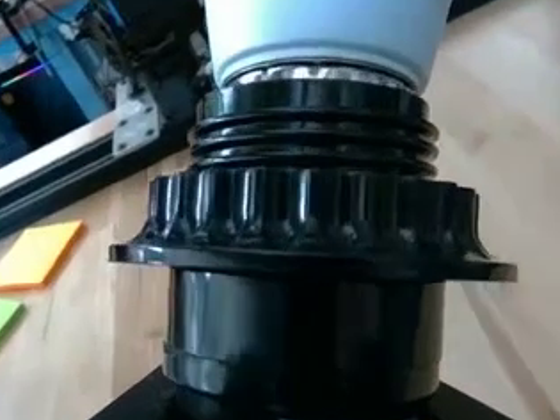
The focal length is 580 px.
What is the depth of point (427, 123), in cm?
8.0
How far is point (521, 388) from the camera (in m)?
0.251
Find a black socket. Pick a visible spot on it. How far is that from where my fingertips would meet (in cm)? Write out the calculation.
Where the fingertips would meet: pixel (290, 381), depth ≈ 11.0 cm
Black socket: pixel (308, 294), depth ≈ 7.2 cm
Ahead = object depth - fingertip depth = 7.2 - 11.0 = -3.8 cm
Right of the fingertips ≈ -0.1 cm
Down from the fingertips ≈ -1.7 cm
Distance = √(ahead² + right² + down²) = √((-3.8)² + (-0.1)² + (-1.7)²) = 4.2 cm
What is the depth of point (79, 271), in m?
0.480
